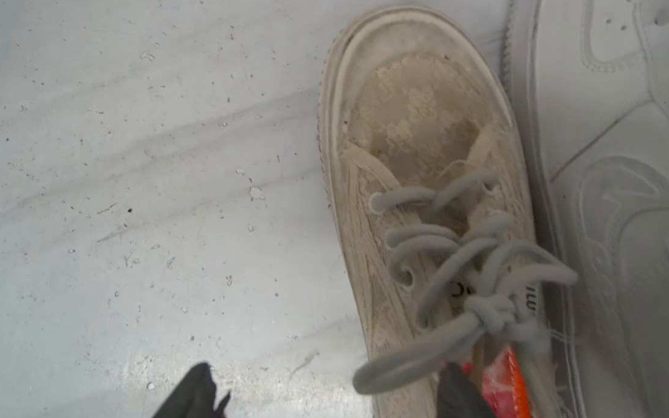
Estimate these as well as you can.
### If I'm looking through this camera, how far away is the spot at pixel (345, 296)? A rough figure will do. Say it as you would aloud.
nine inches

### Looking at this photo, what's the depth of the spot at pixel (384, 31)? A rough figure will do. Say it as you would aloud.
seven inches

### Please give distance of the spot at pixel (346, 286) from the spot at pixel (90, 124). A rough figure will do. Say it as you would aloud.
seven inches

